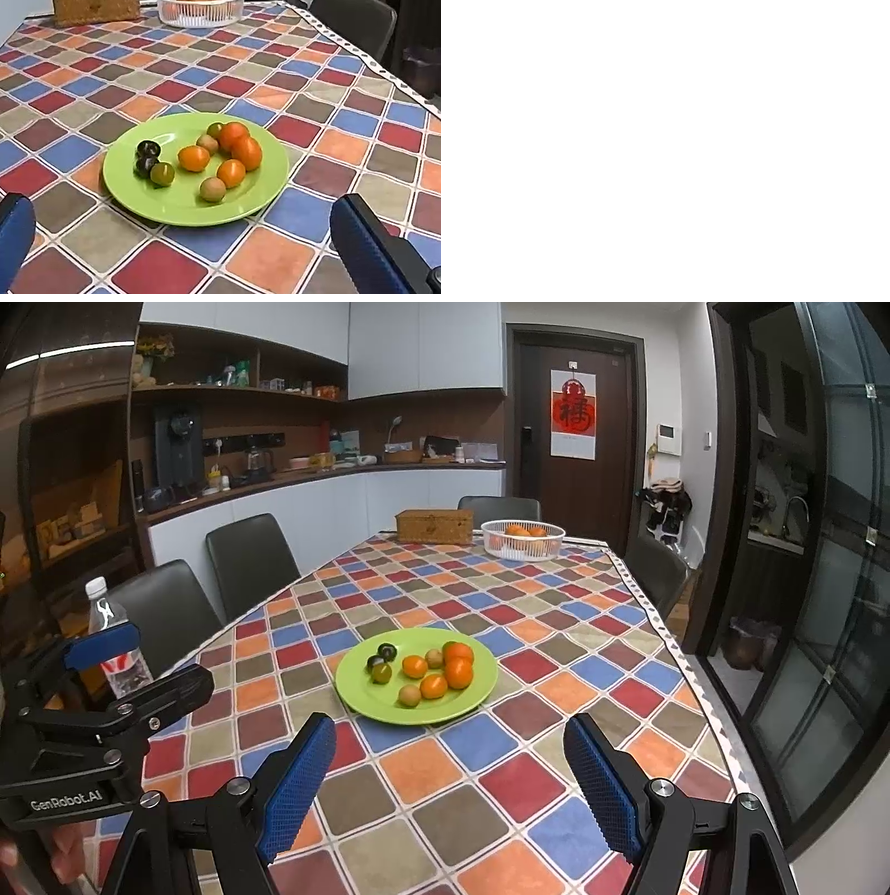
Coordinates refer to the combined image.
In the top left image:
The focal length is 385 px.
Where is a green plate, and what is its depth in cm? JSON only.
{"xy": [174, 203], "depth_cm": 40.8}
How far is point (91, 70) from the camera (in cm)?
77.4
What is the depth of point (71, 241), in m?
0.365
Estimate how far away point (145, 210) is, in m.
0.381
